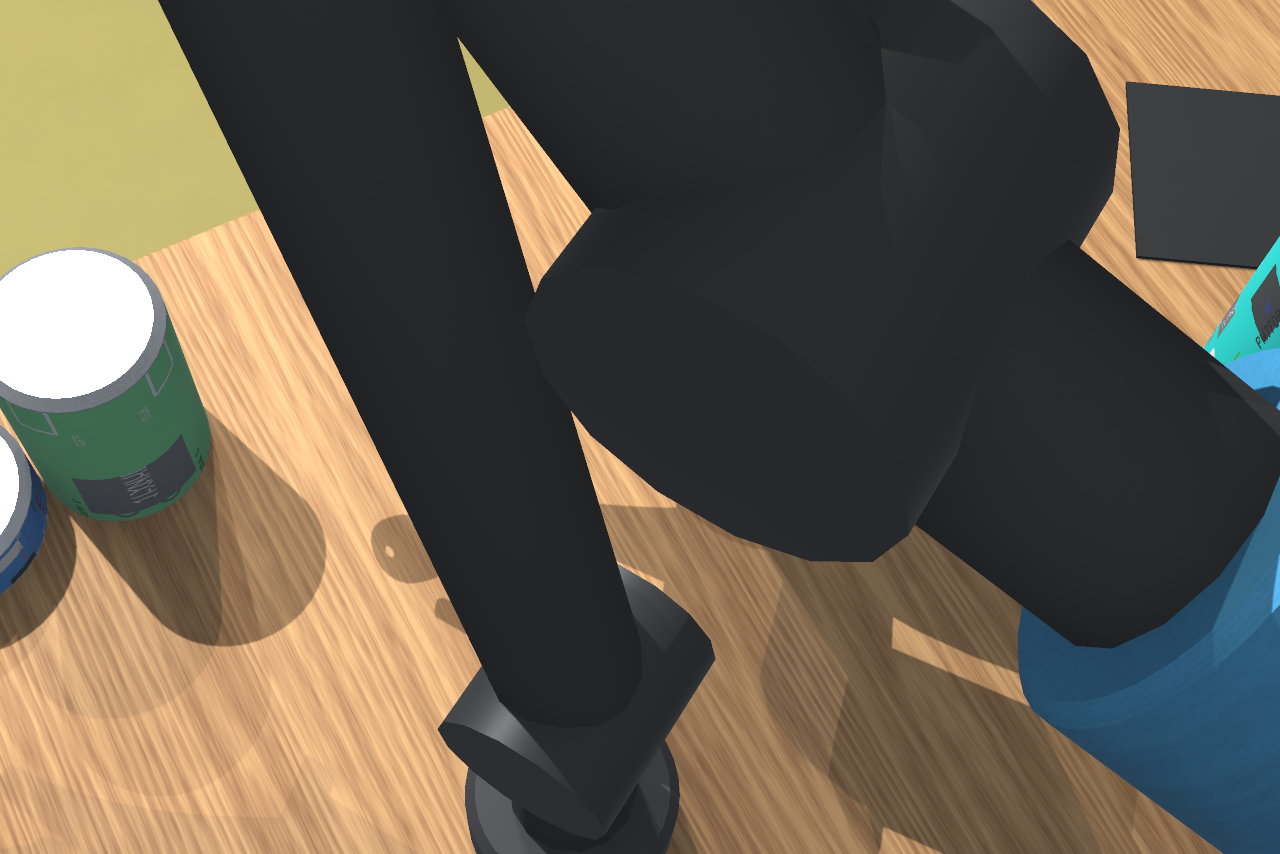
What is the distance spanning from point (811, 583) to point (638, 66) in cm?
54.8

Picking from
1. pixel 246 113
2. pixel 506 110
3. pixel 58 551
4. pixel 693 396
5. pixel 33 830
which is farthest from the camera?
pixel 506 110

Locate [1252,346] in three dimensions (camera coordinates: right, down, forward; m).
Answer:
(0.258, -0.034, 0.732)

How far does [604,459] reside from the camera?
0.777 metres

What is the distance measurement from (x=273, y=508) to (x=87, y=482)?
82 mm

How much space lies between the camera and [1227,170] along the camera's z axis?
33.98 inches

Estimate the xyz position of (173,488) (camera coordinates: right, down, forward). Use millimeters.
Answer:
(-199, 26, 743)

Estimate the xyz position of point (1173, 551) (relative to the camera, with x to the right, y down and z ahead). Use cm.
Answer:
(7.7, 1.8, 25.1)

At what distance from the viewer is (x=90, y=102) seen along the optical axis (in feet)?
5.183

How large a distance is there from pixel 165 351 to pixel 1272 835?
1.672ft

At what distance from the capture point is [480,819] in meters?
0.666

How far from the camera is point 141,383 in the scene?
668mm

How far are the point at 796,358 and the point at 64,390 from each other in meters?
0.495

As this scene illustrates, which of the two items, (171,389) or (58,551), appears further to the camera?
(58,551)

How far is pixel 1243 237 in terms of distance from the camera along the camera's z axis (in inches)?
33.29

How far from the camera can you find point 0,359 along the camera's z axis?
0.661 m

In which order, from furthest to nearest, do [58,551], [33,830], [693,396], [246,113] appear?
1. [58,551]
2. [33,830]
3. [246,113]
4. [693,396]

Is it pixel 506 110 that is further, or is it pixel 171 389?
pixel 506 110

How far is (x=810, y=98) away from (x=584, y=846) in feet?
1.556

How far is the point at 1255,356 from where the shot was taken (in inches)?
11.23

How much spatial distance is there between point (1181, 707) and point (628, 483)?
20.86 inches

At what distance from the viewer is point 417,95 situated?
12.50 inches

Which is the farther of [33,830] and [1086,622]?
[33,830]
